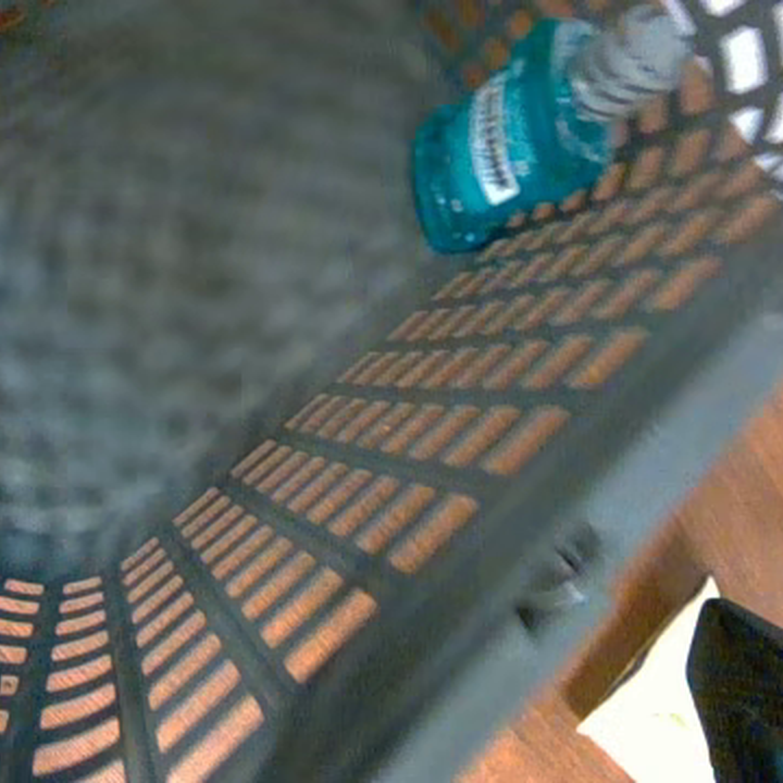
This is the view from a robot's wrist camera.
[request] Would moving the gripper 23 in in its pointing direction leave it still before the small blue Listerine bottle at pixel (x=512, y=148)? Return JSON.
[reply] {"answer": false}
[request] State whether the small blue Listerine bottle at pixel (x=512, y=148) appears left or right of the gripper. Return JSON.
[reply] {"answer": "right"}
